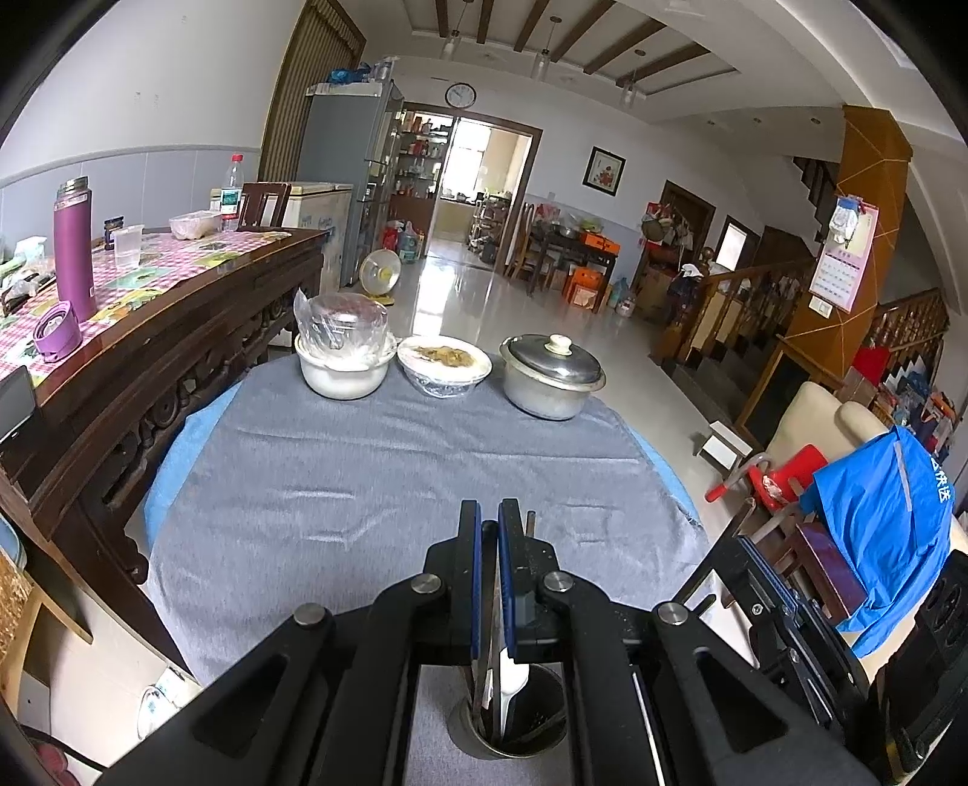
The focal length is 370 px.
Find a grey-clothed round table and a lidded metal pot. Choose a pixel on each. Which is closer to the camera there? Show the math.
Grey-clothed round table: at (375, 472), depth ~ 49.4 cm
Lidded metal pot: at (550, 375), depth ~ 65.9 cm
Compare the depths: 49.4 < 65.9
Answer: grey-clothed round table
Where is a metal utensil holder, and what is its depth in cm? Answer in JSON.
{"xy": [515, 725], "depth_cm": 23.2}
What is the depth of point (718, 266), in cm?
271.0
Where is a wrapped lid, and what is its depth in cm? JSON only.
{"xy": [341, 363], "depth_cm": 54.9}
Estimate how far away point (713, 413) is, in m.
2.402
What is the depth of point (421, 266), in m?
4.007
